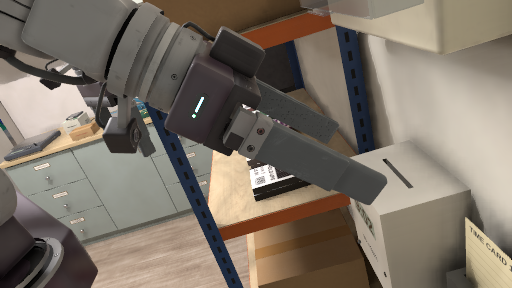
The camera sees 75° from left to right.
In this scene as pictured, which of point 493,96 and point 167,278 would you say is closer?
point 493,96

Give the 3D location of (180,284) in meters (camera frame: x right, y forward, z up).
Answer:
(-0.458, 2.037, -0.852)

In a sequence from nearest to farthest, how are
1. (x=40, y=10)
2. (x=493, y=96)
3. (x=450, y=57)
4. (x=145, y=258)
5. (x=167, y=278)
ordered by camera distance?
(x=40, y=10)
(x=493, y=96)
(x=450, y=57)
(x=167, y=278)
(x=145, y=258)

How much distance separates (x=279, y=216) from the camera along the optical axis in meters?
0.832

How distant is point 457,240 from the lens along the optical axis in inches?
18.25

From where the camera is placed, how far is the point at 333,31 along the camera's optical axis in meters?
0.841

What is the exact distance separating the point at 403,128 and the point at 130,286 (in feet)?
6.922

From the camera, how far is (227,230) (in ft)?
2.746

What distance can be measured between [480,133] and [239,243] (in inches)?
78.18

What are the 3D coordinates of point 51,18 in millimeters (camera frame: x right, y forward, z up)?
(-124, 204, 76)

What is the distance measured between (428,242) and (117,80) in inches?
17.46

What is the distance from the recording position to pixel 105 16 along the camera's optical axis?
0.685 feet

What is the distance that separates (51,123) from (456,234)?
317.5 centimetres

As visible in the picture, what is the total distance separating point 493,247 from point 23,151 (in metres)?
2.737

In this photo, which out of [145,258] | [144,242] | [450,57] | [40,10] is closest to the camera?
[40,10]

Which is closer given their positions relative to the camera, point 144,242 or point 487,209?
point 487,209

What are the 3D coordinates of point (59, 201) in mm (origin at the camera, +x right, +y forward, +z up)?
(-1473, 2518, -431)

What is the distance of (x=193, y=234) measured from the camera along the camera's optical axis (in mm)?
2444

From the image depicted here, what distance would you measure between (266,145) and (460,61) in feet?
0.944

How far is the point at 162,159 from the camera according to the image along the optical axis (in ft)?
8.008

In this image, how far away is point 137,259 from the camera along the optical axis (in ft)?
7.792

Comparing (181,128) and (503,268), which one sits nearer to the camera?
(181,128)

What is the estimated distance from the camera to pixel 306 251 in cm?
105.5
